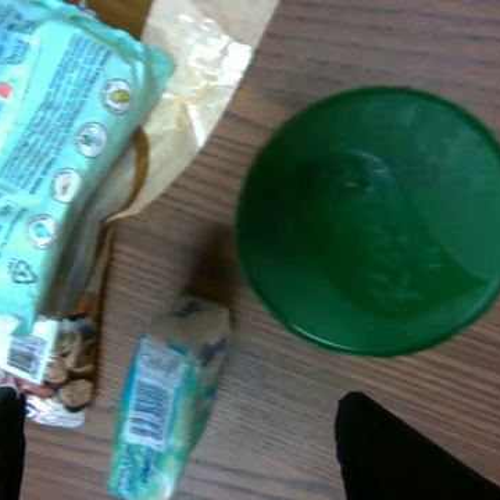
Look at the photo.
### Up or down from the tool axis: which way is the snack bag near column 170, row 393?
Down

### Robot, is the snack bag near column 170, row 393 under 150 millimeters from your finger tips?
Yes

